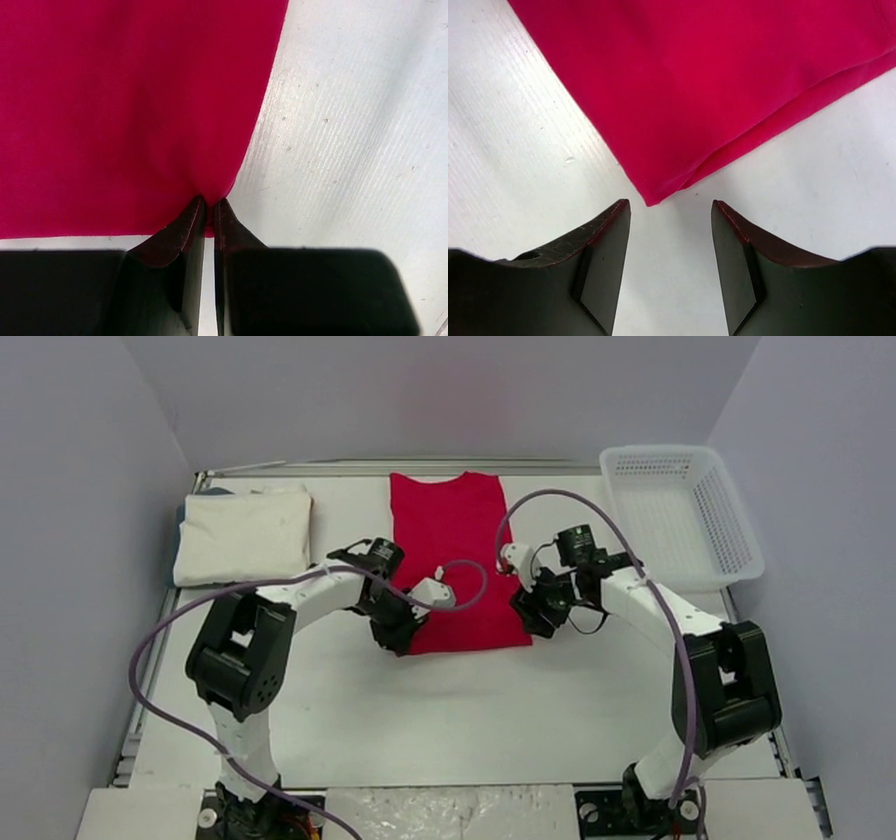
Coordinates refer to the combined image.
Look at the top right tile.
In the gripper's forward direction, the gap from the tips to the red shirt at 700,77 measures 82 millimetres.
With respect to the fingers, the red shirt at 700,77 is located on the right.
